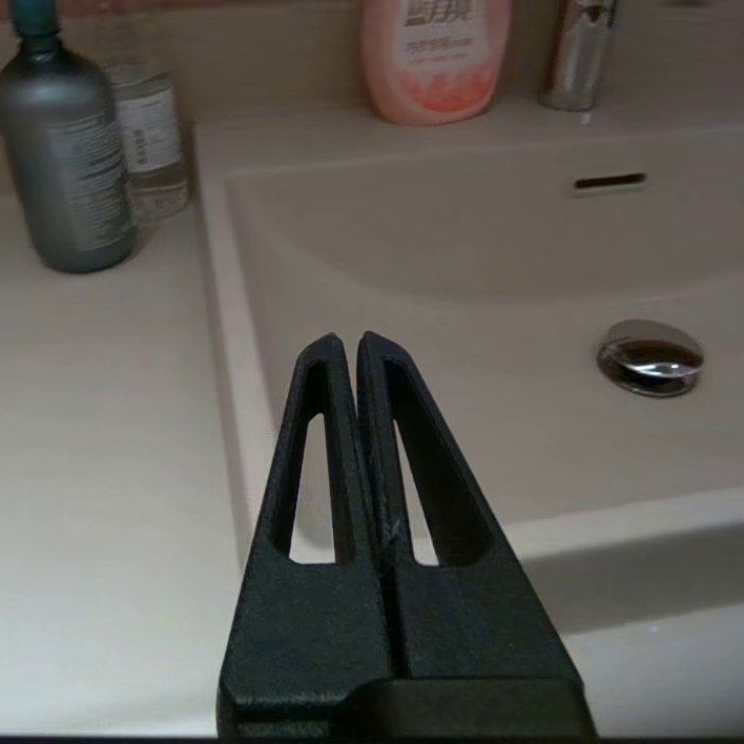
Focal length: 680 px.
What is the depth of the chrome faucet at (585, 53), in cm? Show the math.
Real size ≈ 3.9 cm
Edge pixels: (555, 46), (605, 59)
Apparent size = √((605 − 555)² + (59 − 46)²) = 52 px
Depth = focal length × real size / apparent size = 680 × 3.9 / 52 = 51.0 cm
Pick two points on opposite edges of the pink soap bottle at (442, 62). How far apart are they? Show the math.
Real size ≈ 10.8 cm
Edge pixels: (363, 62), (501, 62)
Apparent size = 501 − 363 = 138 px
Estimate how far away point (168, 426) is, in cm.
36.2
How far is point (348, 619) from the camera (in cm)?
7.6
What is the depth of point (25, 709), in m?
0.252
